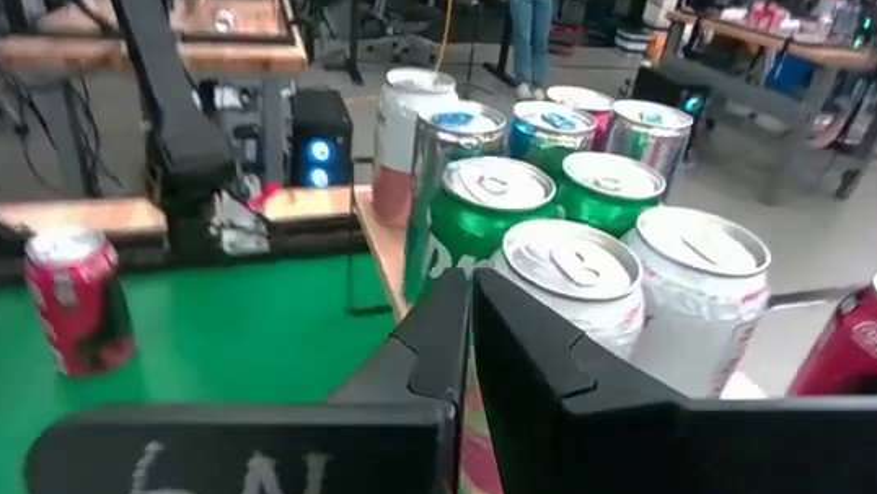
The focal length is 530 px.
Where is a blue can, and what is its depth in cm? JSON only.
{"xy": [553, 127], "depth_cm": 31.2}
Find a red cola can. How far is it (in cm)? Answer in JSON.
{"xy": [70, 255], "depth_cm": 41.4}
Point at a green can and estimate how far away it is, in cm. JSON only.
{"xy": [612, 186], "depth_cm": 27.1}
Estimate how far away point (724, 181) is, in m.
3.072
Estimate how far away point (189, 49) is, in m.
1.471
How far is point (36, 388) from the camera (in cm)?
44.5
